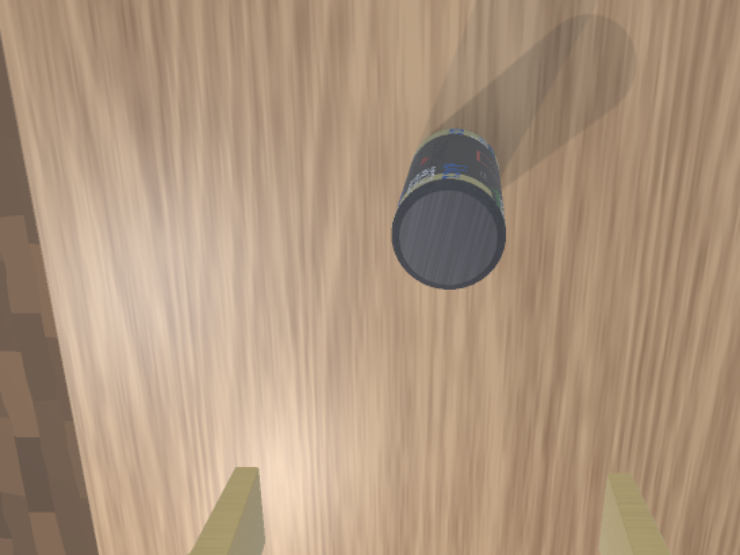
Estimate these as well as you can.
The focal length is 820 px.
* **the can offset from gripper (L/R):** Right by 7 mm.
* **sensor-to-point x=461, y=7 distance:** 458 mm.
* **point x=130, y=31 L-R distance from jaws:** Left by 178 mm.
